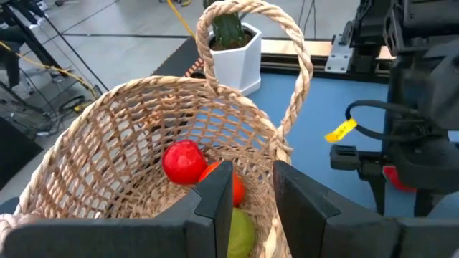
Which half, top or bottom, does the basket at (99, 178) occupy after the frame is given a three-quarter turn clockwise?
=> Bottom.
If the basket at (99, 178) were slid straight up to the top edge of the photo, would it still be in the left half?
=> Yes.
